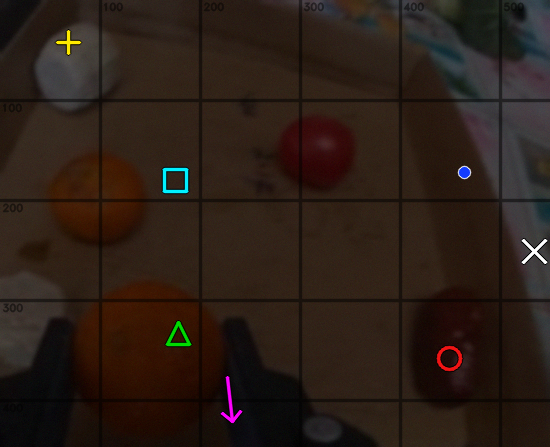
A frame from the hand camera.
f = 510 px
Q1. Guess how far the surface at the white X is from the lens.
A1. 26.0 cm

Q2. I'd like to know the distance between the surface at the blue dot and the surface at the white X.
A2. 7.6 cm

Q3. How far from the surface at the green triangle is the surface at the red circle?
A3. 10.6 cm

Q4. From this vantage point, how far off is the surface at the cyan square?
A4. 20.2 cm

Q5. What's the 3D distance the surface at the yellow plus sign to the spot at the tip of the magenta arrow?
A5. 16.8 cm

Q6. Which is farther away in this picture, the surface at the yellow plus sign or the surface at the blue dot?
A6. the surface at the blue dot

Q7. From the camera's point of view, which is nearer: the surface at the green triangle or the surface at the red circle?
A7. the surface at the green triangle

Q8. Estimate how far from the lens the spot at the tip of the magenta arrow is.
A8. 10.0 cm

